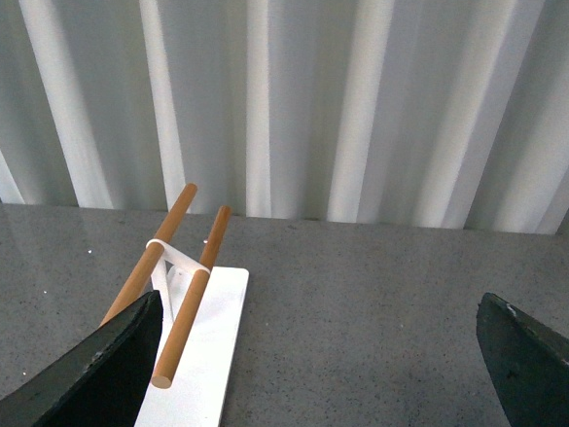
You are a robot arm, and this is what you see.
Q: Determine whether the spot at 84,383 is positioned at a distance of less than 4cm from the camera. Return a boolean.
A: False
Q: Which one is less deep in the scene, the spot at 532,218 or the spot at 212,43?
A: spot at 212,43
Q: The spot at 306,57 — depth? (Unit: cm) No need to be exact. Just the number.
A: 56
Q: So how far away from us is the spot at 98,15 in this picture? (Unit: cm) No need to be exact. Just the number.
A: 55
